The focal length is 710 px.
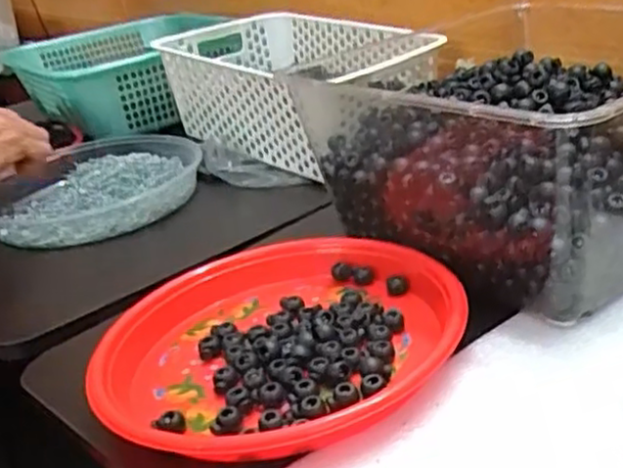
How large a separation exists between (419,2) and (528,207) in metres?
0.528

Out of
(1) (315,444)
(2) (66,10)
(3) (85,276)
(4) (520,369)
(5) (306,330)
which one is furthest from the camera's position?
(2) (66,10)

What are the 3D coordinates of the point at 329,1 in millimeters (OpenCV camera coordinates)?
(27, -306, 982)

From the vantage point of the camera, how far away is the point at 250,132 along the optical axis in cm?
79.5

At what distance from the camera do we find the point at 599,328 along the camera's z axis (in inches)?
17.06

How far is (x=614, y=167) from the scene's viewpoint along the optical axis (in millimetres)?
448

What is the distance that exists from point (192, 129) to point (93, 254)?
8.95 inches

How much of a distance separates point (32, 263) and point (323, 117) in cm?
31.4

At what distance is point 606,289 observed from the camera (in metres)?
0.445

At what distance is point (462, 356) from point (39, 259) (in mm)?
462

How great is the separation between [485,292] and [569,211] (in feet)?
0.299

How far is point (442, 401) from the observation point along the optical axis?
1.336 feet

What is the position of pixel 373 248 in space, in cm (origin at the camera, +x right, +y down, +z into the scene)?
(4.8, 1.1, 54.3)

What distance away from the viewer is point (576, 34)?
0.673 m

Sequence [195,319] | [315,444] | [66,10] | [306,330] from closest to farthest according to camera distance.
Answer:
[315,444]
[306,330]
[195,319]
[66,10]

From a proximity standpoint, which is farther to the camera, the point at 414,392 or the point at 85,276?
the point at 85,276

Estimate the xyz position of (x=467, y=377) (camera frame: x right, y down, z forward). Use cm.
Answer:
(9.5, 8.7, 41.7)

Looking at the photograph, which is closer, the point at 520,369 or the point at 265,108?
the point at 520,369

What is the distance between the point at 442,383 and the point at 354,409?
7.2cm

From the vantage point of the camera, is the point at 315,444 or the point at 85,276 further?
the point at 85,276

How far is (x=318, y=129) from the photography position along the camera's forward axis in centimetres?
72.2

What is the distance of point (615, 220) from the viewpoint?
42.6 cm

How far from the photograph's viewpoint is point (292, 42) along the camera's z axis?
3.133 ft
